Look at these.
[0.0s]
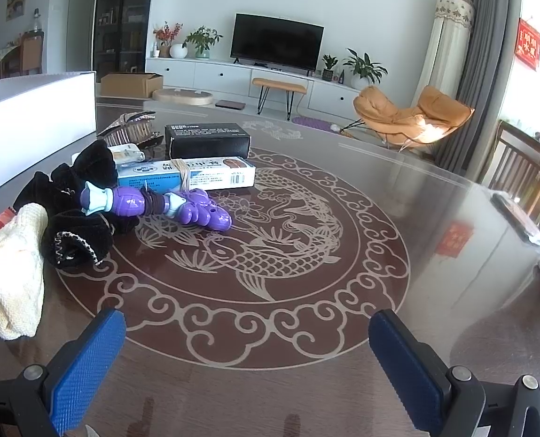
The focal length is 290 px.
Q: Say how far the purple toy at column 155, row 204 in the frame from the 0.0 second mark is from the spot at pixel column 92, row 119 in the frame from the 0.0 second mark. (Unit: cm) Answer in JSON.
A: {"result_cm": 29.5}
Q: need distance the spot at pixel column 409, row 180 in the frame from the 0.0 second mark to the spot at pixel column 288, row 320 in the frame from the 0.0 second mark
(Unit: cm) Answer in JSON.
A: {"result_cm": 39.0}
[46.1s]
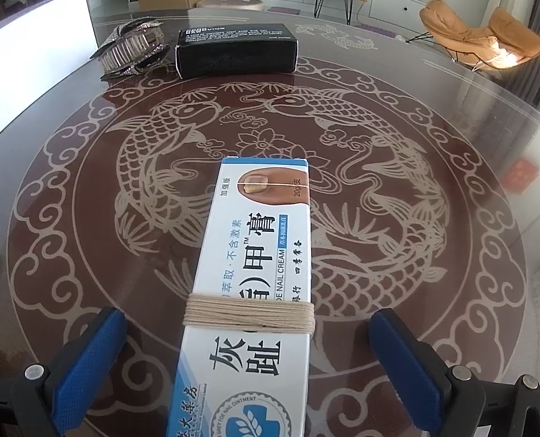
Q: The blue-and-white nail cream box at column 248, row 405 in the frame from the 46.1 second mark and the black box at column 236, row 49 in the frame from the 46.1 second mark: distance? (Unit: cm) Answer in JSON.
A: {"result_cm": 24.9}
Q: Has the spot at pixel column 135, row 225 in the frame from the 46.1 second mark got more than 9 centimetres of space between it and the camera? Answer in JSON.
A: {"result": true}
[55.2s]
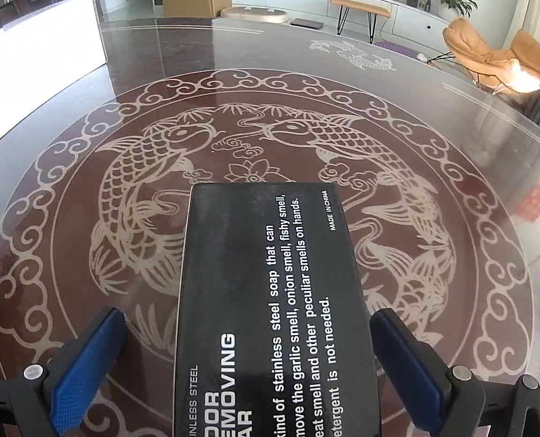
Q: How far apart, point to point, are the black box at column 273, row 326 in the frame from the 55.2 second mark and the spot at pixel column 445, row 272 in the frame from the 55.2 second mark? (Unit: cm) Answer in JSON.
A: {"result_cm": 11.0}
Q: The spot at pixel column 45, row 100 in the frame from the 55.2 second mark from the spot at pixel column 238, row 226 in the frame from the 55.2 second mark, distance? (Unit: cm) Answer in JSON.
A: {"result_cm": 29.4}
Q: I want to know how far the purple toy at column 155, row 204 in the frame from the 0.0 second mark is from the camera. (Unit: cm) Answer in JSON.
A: {"result_cm": 21.0}
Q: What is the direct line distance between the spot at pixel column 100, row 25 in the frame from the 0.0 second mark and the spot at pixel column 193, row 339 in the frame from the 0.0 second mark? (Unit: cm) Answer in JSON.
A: {"result_cm": 378.9}
